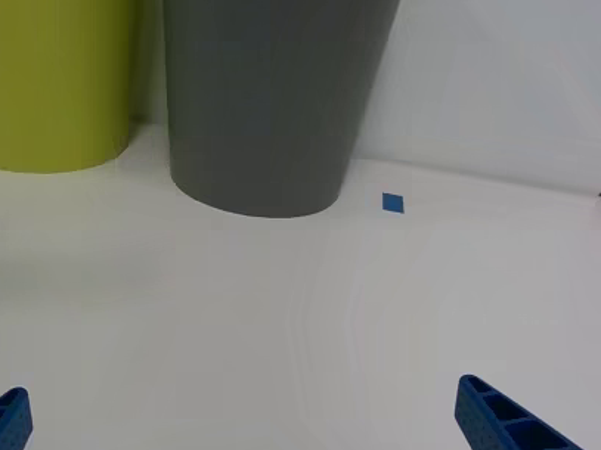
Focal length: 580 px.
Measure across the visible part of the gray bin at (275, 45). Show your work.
Physical size ≈ 16.2 cm
Opposite edges: (166, 44), (376, 70)
Apparent size = √((376 - 166)² + (70 - 44)²) = 212 px
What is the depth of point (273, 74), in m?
0.408
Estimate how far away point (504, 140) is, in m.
0.597
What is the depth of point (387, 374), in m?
0.325
